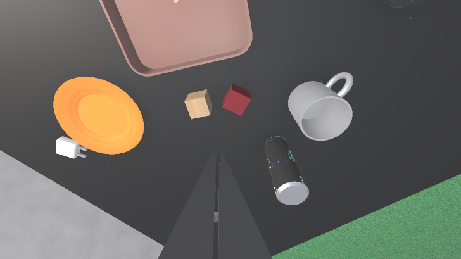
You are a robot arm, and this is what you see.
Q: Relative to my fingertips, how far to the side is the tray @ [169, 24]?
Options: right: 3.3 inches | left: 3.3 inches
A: left: 3.3 inches
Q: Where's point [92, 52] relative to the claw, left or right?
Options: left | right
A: left
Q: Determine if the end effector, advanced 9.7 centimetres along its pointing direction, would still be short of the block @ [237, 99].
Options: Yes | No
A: Yes
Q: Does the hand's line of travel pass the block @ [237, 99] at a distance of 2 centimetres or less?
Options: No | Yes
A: No
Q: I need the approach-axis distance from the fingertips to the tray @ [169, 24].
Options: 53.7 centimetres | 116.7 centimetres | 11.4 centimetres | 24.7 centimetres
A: 24.7 centimetres
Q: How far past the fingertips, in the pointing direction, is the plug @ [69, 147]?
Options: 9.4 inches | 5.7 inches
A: 9.4 inches
